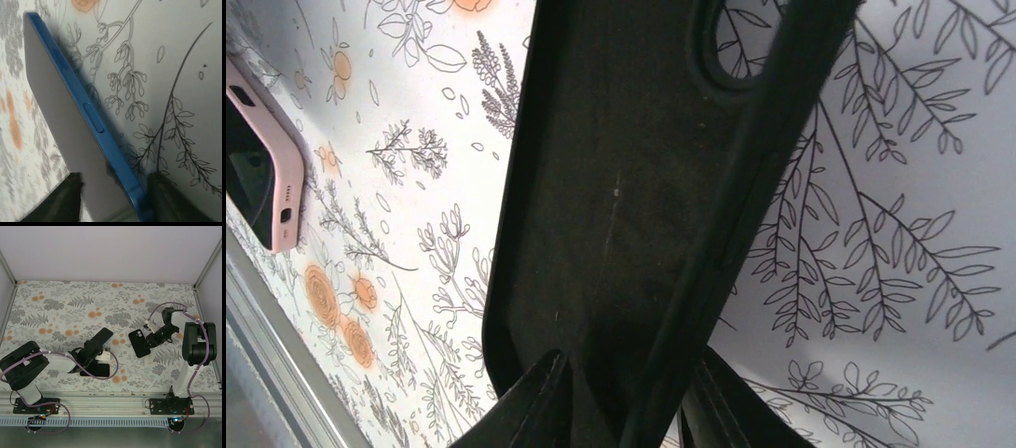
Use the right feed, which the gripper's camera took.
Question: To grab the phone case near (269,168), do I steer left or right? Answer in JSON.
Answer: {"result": "left"}

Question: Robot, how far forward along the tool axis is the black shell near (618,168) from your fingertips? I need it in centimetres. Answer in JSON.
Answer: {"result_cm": 2.0}

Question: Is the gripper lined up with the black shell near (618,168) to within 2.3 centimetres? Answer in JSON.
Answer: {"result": false}

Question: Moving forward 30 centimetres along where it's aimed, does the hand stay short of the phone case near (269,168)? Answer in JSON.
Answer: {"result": false}

